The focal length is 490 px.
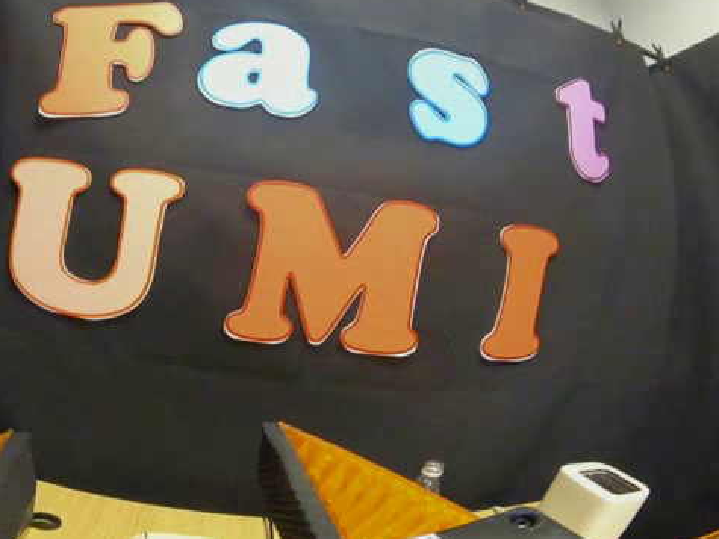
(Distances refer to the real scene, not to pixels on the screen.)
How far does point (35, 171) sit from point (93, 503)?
71.2 centimetres

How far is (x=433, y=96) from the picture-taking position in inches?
35.24

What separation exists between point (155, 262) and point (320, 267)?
291 millimetres

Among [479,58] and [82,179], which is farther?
[479,58]

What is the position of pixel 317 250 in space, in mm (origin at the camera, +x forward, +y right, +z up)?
(849, -74, 37)

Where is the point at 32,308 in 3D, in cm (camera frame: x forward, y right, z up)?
(73.0, -58.1, -9.4)

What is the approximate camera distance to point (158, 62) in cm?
78.2

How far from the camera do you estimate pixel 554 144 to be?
93.6 cm

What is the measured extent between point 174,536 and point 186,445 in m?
0.252

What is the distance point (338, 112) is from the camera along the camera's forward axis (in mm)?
858

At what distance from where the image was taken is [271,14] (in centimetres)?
84.0

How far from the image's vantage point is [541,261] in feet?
2.967

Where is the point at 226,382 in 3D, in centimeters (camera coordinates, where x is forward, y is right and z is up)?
(82.9, -22.6, -23.3)

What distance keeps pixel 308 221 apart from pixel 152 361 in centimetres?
39.5

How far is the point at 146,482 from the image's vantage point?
0.811 m

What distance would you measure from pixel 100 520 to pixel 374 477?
29.91 inches

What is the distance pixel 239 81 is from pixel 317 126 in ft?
0.568

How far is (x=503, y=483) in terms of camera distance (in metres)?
0.930

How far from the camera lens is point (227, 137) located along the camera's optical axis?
809 mm

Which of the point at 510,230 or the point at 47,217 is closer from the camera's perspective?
the point at 47,217

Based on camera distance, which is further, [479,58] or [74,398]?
[479,58]
